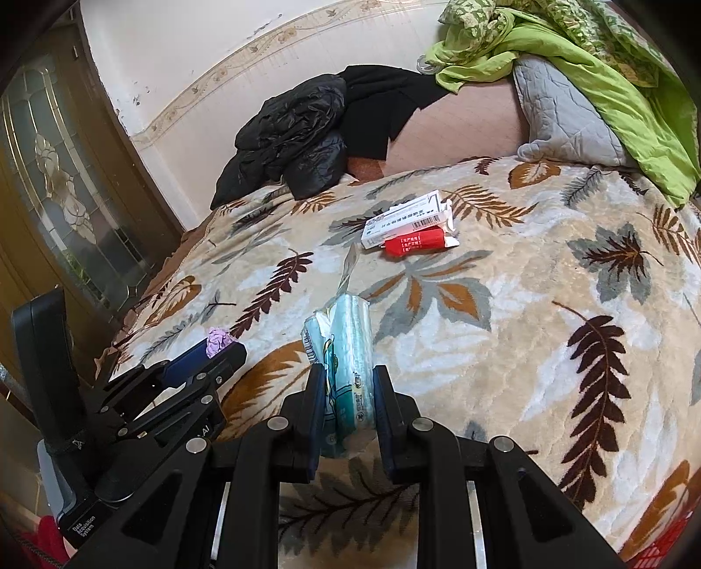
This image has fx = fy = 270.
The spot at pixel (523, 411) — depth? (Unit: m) 0.137 meters
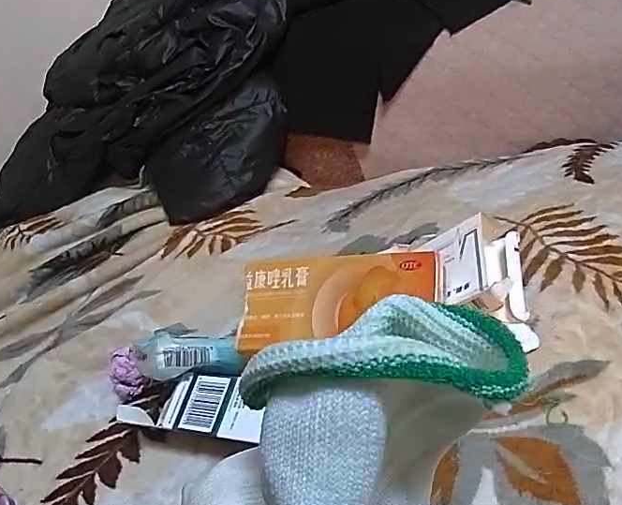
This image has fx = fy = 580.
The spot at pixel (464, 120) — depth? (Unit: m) 0.608 meters
